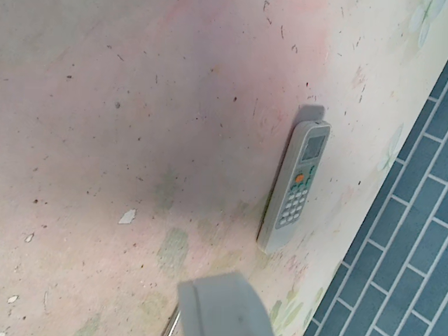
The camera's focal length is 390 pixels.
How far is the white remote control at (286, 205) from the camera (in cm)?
39.3
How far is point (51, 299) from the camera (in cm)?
23.4
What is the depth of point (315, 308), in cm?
72.0
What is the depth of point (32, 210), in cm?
20.1
